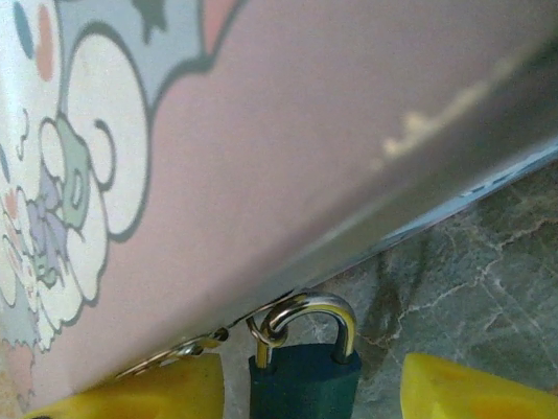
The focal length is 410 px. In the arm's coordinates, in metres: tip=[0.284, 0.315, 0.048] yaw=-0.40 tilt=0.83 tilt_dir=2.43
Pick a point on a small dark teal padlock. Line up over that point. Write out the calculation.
Small dark teal padlock: at (303, 397)
Spot straight below the gripper: (319, 368)
Error right in the picture ≈ -0.002 m
Error up in the picture ≈ -0.006 m
Picture right, in the arm's axes = (cos(yaw), sin(yaw)) = (cos(-0.40), sin(-0.40)) = (0.921, -0.389)
Picture up, in the arm's axes = (-sin(yaw), cos(yaw)) = (0.389, 0.921)
Move = error right × picture right + error up × picture up = -0.002 × (0.921, -0.389) + (-0.006) × (0.389, 0.921) = (-0.004, -0.005) m
Goal = tip + move = (0.284, 0.315) + (-0.004, -0.005) = (0.280, 0.310) m
Length of the move = √((-0.004)² + (-0.005)²) = 0.006 m
Lined up to begin with (within 0.02 m)? 0.006 < 0.02, so yes
